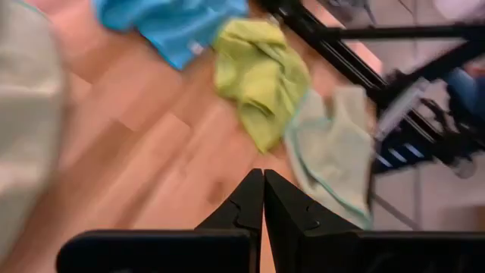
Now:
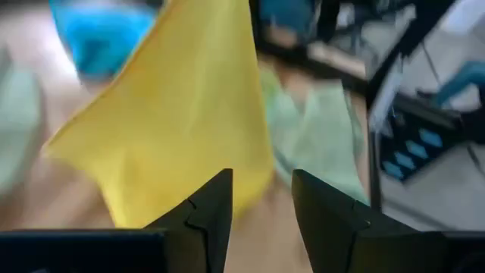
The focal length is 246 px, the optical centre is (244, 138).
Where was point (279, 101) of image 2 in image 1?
[309, 98]
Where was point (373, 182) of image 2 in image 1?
[370, 193]
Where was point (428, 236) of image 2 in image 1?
on the gripper
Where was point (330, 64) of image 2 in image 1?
[355, 56]
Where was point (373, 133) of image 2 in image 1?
[377, 142]
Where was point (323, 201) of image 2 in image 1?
on the gripper
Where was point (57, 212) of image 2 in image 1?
[100, 210]
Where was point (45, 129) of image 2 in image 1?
[71, 102]
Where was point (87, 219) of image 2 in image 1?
[131, 219]
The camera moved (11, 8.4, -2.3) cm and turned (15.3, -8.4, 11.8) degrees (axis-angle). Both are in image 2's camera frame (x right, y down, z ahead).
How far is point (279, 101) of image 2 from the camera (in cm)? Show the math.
In image 1: (309, 98)
Lens distortion: small
Without the rotation = (309, 98) rotated by (-15.3, 8.4, -11.8) degrees = (345, 147)
Disparity in x = 345 - 279 = 66 px
Pixels from centre = 345 - 244 = 101 px
Depth = (focal length · move right - pixels from centre · move ahead) / disparity = (246 · 11 - 101 · (-2.3)) / 66 = (2706 - (-232.3)) / 66 = 2938.3 / 66 = 44.5 cm
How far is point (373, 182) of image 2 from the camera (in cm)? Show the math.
In image 1: (370, 193)
Lens distortion: small
Without the rotation = (370, 193) rotated by (-15.3, 8.4, -11.8) degrees = (453, 240)
Disparity in x = 453 - 373 = 80 px
Pixels from centre = 453 - 244 = 209 px
Depth = (focal length · move right - pixels from centre · move ahead) / disparity = (246 · 11 - 209 · (-2.3)) / 80 = (2706 - (-480.7)) / 80 = 3186.7 / 80 = 39.8 cm
